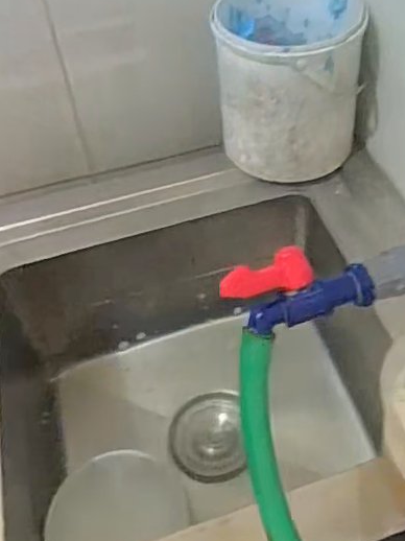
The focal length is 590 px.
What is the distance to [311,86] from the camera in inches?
25.73

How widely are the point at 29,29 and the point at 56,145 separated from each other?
174mm

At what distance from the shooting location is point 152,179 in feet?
2.615

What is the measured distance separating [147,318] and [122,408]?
14.0cm

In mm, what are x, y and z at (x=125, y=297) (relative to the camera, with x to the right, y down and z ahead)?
(-104, 34, 830)

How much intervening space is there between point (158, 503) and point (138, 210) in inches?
14.65

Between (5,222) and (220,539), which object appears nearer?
(220,539)

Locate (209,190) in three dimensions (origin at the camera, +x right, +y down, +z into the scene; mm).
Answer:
(10, -107, 783)

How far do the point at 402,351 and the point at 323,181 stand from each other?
1.048ft

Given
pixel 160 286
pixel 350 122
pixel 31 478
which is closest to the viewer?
pixel 31 478

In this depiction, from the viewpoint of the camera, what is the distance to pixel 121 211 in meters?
0.770

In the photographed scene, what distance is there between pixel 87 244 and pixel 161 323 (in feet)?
0.613

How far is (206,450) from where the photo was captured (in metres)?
0.799

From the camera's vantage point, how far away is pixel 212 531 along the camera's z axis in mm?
528

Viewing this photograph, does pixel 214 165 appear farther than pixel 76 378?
No

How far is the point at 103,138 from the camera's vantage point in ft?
3.128

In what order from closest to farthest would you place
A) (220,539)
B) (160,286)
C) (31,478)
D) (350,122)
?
(220,539), (31,478), (350,122), (160,286)

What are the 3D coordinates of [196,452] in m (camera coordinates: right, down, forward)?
(-0.006, 0.236, 0.800)

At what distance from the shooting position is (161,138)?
94.8 centimetres

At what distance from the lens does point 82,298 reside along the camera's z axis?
815 mm

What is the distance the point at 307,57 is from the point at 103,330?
18.31 inches

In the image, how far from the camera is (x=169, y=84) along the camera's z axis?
2.757 ft

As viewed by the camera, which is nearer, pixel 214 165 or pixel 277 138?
pixel 277 138
